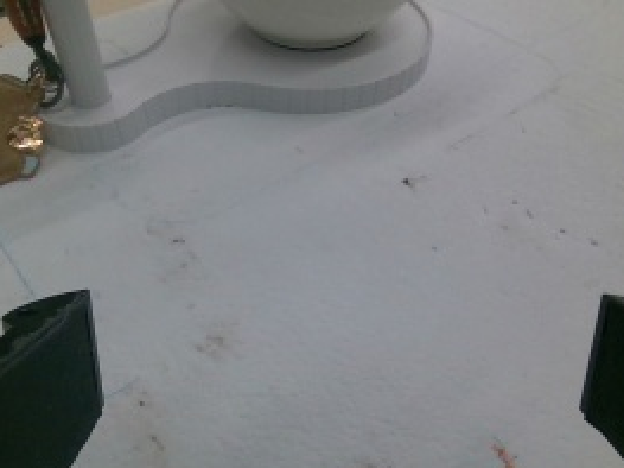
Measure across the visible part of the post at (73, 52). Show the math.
Physical size ≈ 2.0 cm
Opposite edges: (57, 57), (99, 46)
Size in the image = √((99 − 57)² + (57 − 46)²) = 43 px
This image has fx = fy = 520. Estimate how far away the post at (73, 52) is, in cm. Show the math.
Depth = focal length × physical size / size in the image = 520 × 2.0 / 43 = 24.2 cm
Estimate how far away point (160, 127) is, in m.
0.273
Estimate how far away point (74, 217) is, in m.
0.231
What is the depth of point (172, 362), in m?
0.187
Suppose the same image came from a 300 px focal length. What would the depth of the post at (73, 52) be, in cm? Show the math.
Depth = focal length × physical size / size in the image = 300 × 2.0 / 43 = 14.0 cm
